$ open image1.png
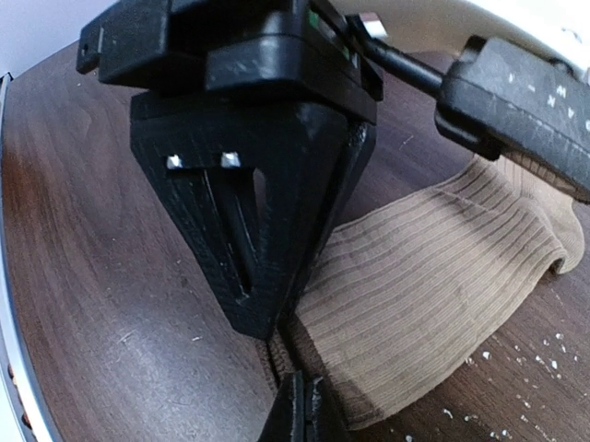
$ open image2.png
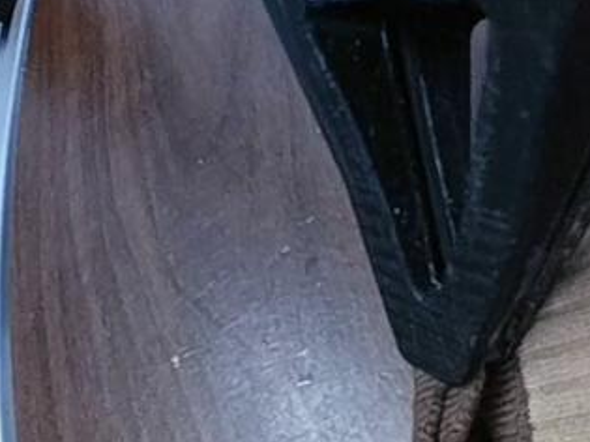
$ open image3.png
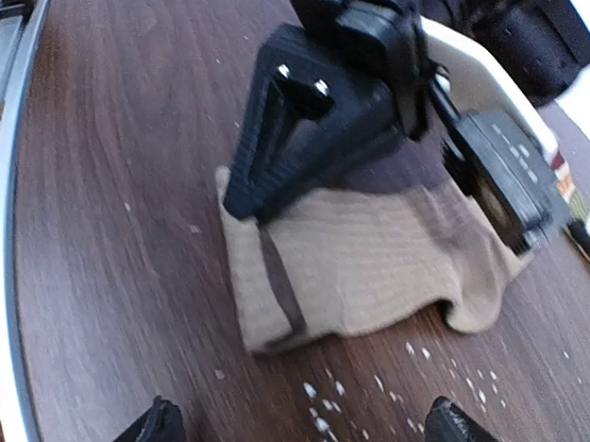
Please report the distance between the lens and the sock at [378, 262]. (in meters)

0.173

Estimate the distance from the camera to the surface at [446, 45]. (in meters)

0.117

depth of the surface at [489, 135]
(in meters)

0.108

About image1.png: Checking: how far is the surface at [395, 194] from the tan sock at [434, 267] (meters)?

0.045

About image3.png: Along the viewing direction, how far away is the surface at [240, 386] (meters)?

0.126

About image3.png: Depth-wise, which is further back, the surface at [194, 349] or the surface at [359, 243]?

surface at [359, 243]

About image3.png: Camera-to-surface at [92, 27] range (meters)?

0.227

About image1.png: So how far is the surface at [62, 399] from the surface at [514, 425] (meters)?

0.197

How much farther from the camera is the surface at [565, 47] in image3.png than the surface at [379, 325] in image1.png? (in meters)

0.026

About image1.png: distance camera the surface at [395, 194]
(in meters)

0.157

